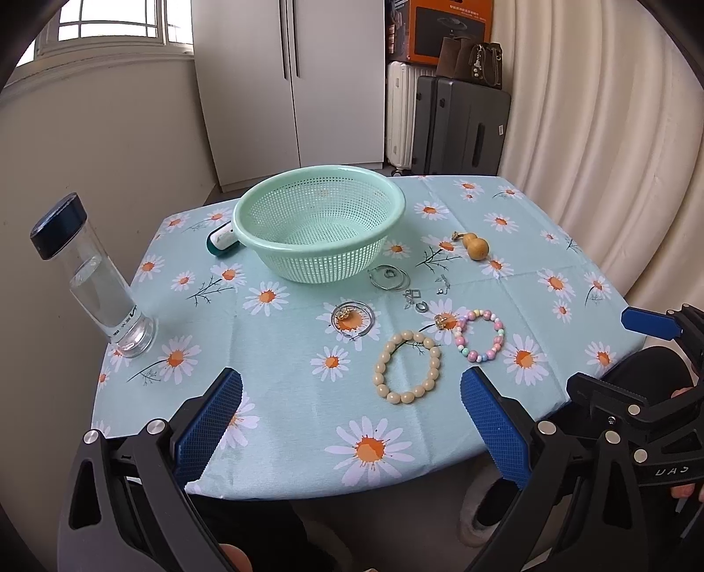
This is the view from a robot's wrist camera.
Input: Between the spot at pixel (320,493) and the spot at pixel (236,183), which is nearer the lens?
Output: the spot at pixel (320,493)
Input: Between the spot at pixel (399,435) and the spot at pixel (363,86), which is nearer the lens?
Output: the spot at pixel (399,435)
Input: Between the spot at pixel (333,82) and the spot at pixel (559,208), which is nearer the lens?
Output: the spot at pixel (559,208)
